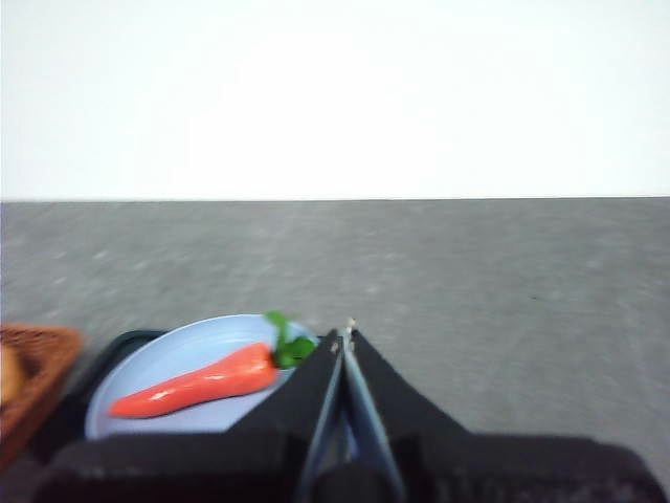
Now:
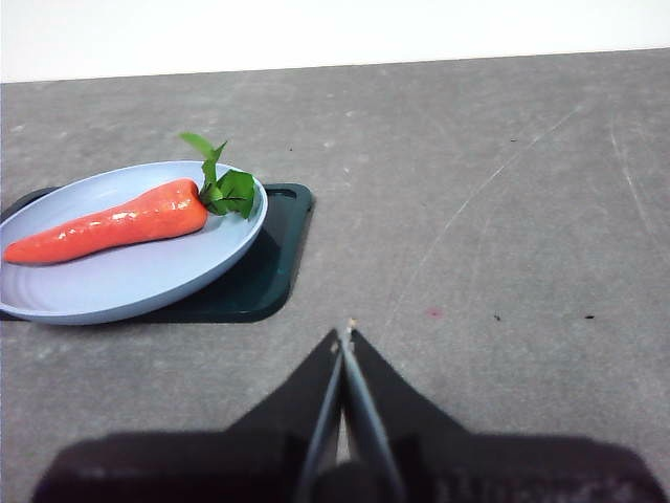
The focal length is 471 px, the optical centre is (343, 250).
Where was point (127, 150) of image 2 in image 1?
[198, 287]
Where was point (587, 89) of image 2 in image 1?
[602, 241]
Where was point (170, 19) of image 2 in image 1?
[233, 158]
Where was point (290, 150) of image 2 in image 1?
[339, 295]
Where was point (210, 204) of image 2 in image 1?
[280, 365]
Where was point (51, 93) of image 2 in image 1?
[125, 217]
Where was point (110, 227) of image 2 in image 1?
[199, 389]
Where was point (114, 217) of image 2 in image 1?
[203, 379]
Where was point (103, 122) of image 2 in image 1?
[174, 253]
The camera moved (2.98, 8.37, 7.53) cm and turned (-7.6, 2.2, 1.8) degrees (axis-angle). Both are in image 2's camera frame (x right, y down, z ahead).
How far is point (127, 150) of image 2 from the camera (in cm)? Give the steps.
In image 1: (198, 287)
Lens distortion: small
Without the rotation = (198, 287) rotated by (7.6, -2.2, -1.8) degrees = (179, 229)
Parallax in y = 229 - 150 = 79 px
Pixels from centre = 229 - 250 = -21 px
Depth = (focal length · move down - pixels from centre · move ahead) / parallax = (471 · 8.37 - (-21) · 7.53) / 79 = (3942.27 - (-158.13)) / 79 = 4100.4 / 79 = 51.9 cm
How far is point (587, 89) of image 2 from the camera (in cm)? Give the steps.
In image 1: (602, 241)
Lens distortion: small
Without the rotation = (602, 241) rotated by (7.6, -2.2, -1.8) degrees = (581, 171)
Parallax in y = 171 - 89 = 82 px
Pixels from centre = 171 - 250 = -79 px
Depth = (focal length · move down - pixels from centre · move ahead) / parallax = (471 · 8.37 - (-79) · 7.53) / 82 = (3942.27 - (-594.87)) / 82 = 4537.14 / 82 = 55.3 cm
